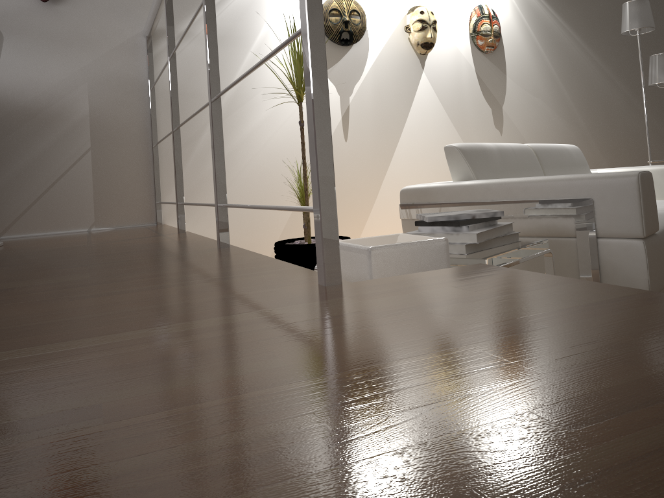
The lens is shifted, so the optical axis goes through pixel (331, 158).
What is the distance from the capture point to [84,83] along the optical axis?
289 centimetres

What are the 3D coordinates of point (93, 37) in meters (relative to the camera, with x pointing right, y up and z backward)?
(-1.22, 0.62, -2.92)

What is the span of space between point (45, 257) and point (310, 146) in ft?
3.74

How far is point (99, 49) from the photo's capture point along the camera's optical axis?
292 centimetres

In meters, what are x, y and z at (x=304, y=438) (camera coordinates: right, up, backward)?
(-0.02, -0.18, -0.36)

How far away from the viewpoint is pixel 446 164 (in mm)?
3726

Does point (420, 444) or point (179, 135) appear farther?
point (179, 135)

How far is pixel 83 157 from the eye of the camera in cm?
286

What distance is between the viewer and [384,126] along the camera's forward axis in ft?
11.7

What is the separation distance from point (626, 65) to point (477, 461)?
479 cm

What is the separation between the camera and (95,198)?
2.87m

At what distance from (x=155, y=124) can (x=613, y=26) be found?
355 cm

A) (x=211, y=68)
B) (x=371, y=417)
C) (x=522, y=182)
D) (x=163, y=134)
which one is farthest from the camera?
(x=163, y=134)

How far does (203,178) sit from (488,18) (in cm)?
220

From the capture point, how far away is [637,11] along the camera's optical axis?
370 cm

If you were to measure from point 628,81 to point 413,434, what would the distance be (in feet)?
15.6

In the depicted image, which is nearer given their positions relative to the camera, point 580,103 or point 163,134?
point 163,134

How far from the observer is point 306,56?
902 mm

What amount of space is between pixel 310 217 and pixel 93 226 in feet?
3.86

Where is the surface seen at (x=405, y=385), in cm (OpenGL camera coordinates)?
(6, -17, -44)

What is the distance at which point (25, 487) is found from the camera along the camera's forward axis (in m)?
0.32

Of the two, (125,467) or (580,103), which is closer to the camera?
(125,467)

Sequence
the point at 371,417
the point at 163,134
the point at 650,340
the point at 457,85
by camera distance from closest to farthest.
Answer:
1. the point at 371,417
2. the point at 650,340
3. the point at 163,134
4. the point at 457,85
